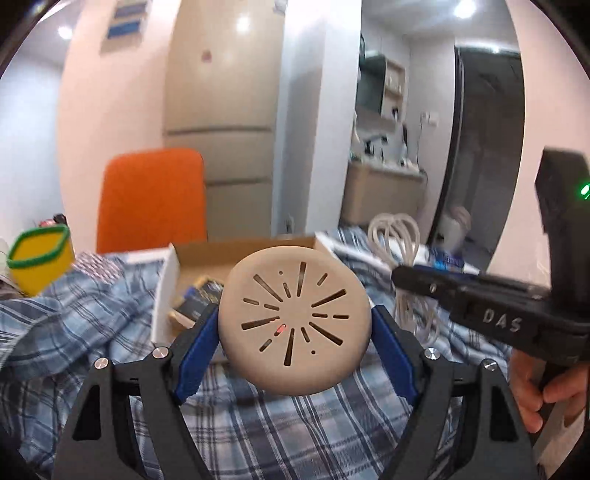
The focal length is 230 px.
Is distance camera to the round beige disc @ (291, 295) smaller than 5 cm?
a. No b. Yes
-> a
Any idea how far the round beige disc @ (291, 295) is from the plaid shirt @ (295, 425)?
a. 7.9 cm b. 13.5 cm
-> b
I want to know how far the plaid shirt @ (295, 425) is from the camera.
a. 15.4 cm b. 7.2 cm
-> a
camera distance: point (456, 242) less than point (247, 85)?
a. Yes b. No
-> b
